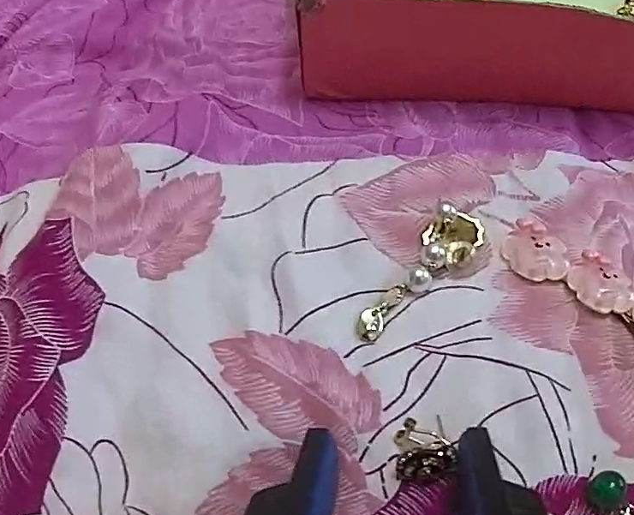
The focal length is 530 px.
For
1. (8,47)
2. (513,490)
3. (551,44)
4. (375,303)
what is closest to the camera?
(513,490)

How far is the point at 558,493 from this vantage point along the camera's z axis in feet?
0.35

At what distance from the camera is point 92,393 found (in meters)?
0.12

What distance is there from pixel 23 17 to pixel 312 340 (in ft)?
0.89

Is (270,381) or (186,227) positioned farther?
(186,227)

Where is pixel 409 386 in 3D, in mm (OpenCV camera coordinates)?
(22, 32, 126)

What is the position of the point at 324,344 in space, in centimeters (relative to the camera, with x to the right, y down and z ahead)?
(0.2, 2.2, 13.3)

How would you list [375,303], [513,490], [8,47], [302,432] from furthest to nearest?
[8,47] > [375,303] > [302,432] > [513,490]

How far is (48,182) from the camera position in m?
0.17

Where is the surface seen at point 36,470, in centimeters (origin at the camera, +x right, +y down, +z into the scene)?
(-7.3, 5.0, 11.2)

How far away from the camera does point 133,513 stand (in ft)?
0.35

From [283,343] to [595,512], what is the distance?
0.293ft

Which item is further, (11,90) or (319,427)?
(11,90)

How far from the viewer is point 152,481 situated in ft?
0.36

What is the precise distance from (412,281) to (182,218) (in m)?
0.07

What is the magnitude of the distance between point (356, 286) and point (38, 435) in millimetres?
95

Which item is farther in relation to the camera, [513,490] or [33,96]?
[33,96]

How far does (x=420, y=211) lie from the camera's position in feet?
0.52

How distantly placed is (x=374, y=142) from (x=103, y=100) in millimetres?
110

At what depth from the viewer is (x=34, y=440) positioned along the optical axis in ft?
0.38

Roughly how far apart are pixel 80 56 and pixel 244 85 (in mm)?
110

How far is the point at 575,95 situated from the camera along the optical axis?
0.605 ft

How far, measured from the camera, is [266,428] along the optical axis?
0.12 m
